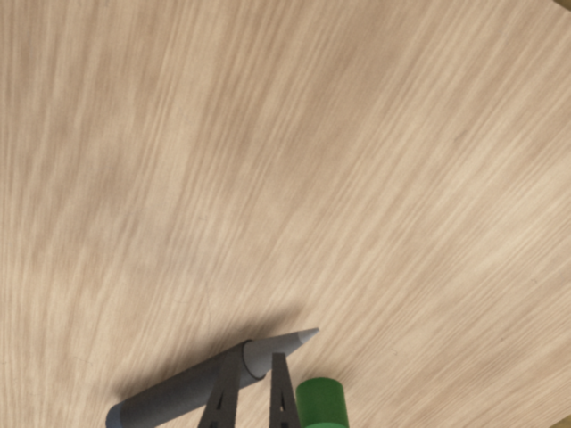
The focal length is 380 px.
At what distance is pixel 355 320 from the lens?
16.0 cm

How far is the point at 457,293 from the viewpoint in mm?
152

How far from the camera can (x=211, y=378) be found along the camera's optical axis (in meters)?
0.157

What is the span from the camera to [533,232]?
0.135 m

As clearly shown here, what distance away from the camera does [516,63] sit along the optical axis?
0.332 ft

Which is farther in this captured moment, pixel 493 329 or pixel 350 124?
pixel 493 329

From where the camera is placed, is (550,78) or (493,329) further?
(493,329)

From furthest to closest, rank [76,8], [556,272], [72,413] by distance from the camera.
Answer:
[72,413]
[556,272]
[76,8]

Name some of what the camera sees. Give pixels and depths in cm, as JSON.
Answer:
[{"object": "cylinder", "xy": [321, 404], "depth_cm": 17.2}, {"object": "marker", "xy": [201, 382], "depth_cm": 15.9}]

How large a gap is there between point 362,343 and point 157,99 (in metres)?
0.131

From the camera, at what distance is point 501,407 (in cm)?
20.3

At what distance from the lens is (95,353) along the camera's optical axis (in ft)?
0.552

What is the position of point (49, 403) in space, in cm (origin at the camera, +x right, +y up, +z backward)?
(-11.9, -9.6, -19.0)

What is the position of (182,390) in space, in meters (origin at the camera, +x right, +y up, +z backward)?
(-0.044, -0.076, -0.162)

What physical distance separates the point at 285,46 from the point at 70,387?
0.607 ft

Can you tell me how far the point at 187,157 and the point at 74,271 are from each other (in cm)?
6.7

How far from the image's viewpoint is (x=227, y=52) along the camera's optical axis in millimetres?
98

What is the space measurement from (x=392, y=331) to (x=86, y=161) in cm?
13.6
